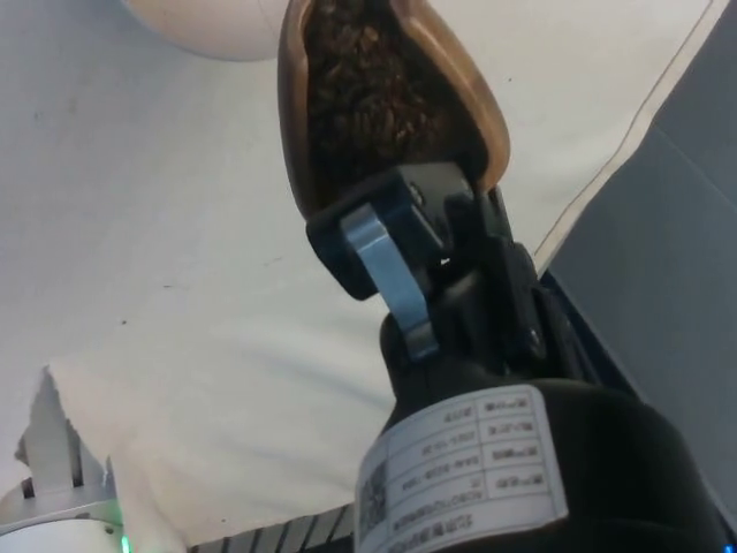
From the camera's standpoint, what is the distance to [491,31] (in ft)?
1.38

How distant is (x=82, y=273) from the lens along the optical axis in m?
0.45

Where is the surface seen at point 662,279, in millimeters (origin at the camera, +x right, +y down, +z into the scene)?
(529, -17, 1279)

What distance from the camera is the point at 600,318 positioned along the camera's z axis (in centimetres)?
145.1

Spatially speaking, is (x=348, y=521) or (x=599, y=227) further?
(x=599, y=227)

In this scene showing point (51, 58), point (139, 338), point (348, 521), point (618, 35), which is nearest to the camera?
point (51, 58)

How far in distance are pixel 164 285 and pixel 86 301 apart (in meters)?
0.05

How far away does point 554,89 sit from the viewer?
0.48 meters

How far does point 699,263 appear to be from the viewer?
1.20 m

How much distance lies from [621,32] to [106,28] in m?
0.32

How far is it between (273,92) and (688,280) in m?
1.03

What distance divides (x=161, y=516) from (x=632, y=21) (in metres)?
0.61

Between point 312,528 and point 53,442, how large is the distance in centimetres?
46.2

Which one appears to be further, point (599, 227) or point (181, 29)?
point (599, 227)

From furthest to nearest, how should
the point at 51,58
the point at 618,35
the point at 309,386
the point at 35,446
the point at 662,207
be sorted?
the point at 662,207, the point at 309,386, the point at 35,446, the point at 618,35, the point at 51,58

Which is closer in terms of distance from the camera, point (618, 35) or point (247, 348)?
point (618, 35)

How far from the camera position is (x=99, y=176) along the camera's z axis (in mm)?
394

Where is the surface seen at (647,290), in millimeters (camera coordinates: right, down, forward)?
(518, 4, 1319)

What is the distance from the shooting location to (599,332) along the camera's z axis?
146.2 centimetres

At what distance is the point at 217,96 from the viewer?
38.4cm

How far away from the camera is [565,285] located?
1530mm

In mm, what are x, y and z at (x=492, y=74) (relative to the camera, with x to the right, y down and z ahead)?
(77, -136, 447)

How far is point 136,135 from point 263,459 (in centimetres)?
44.2
